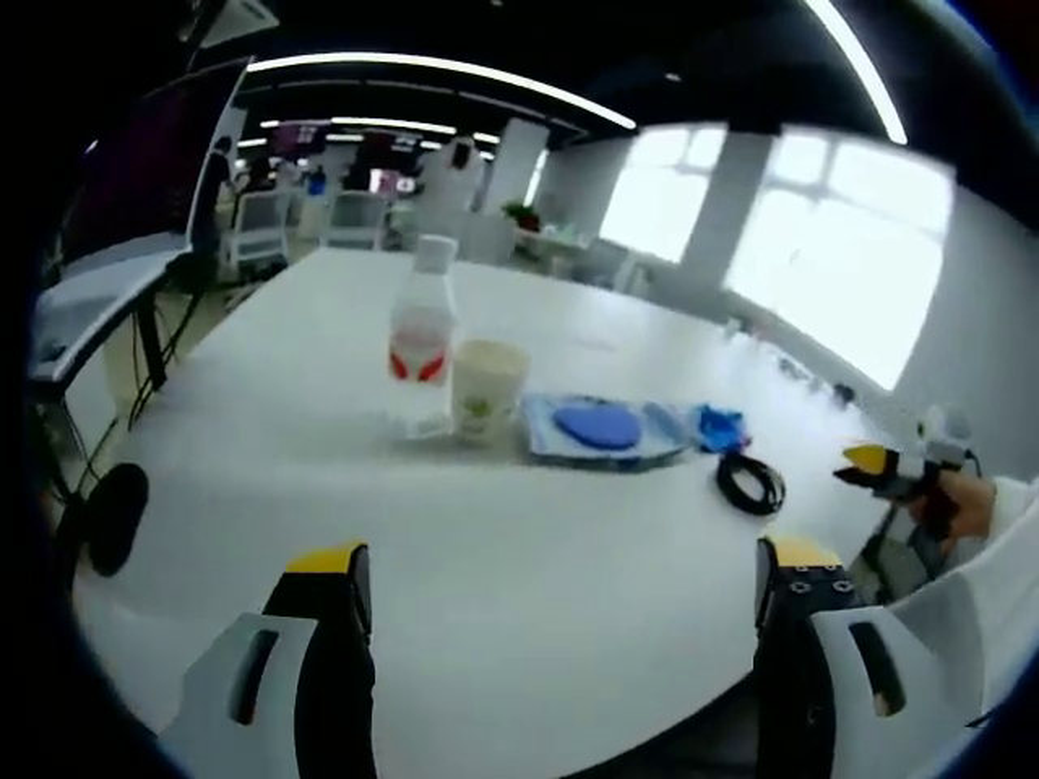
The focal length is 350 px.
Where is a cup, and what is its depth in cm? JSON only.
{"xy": [489, 372], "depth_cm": 27.8}
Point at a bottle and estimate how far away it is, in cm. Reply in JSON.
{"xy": [424, 320], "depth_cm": 24.3}
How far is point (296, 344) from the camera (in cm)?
36.2
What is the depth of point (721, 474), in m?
0.379
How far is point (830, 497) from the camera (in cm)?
42.9
